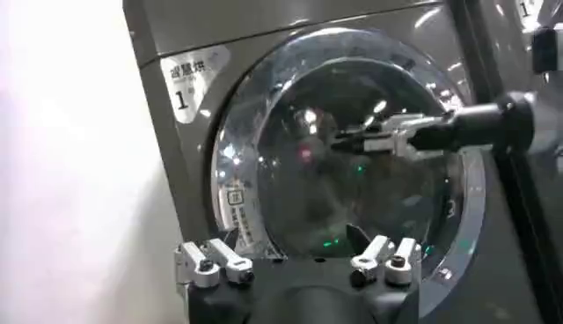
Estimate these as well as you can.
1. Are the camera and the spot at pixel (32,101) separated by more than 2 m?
no
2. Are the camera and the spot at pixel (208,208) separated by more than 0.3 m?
yes
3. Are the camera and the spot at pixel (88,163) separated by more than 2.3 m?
no
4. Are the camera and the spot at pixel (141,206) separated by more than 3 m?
no
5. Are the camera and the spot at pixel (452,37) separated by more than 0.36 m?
yes
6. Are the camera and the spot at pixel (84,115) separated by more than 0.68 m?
yes
